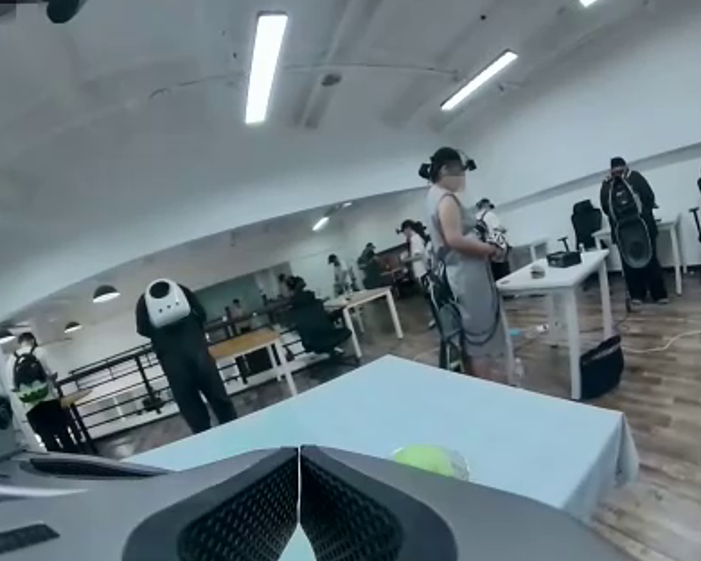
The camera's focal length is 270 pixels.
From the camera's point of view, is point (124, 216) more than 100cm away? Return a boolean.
True
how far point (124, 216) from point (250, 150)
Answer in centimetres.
Approximately 175cm
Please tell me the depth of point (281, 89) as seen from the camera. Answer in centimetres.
Approximately 284cm
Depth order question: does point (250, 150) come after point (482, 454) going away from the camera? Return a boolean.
True
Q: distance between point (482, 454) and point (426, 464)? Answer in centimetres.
Approximately 12cm
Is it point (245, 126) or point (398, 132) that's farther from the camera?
Point (398, 132)
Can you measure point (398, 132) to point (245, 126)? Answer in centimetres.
Approximately 248cm
